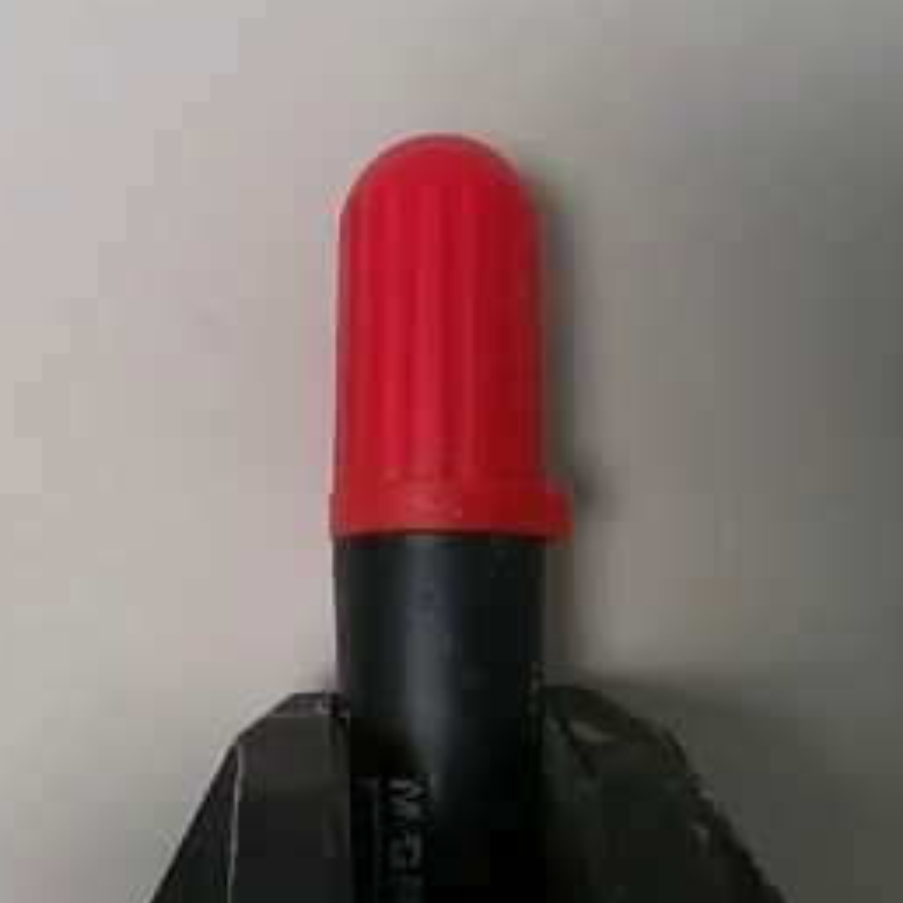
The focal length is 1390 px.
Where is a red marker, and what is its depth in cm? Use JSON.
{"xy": [435, 526], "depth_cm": 11.1}
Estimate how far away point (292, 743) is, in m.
0.107
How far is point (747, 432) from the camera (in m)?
0.124
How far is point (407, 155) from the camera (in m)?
0.119
